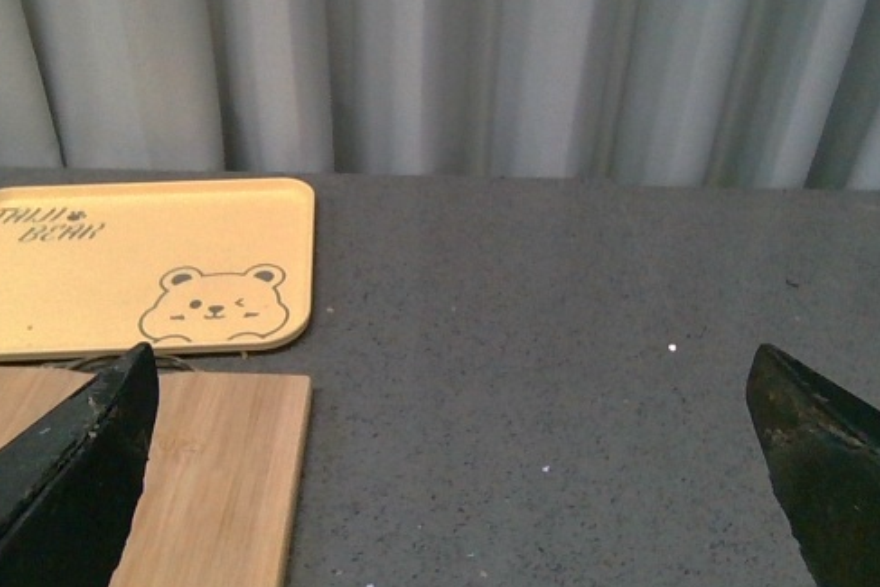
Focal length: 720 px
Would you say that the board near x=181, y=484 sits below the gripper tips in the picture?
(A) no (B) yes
B

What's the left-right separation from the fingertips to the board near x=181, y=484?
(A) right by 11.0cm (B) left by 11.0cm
B

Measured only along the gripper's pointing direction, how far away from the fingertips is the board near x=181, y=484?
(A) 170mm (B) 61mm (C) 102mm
A

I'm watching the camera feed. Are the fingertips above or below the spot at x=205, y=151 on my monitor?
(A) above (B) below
B

